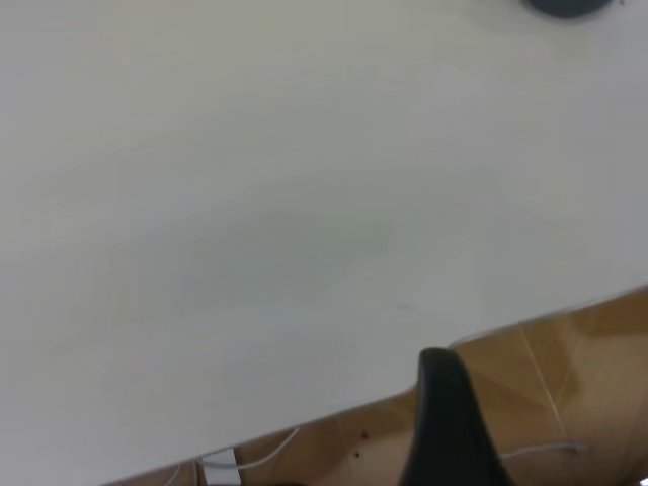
camera depth of the spot at pixel (583,80) ... 20.9 inches.
the spot at pixel (492,185) camera range ... 19.7 inches.
camera depth of the spot at pixel (255,281) ... 18.7 inches.
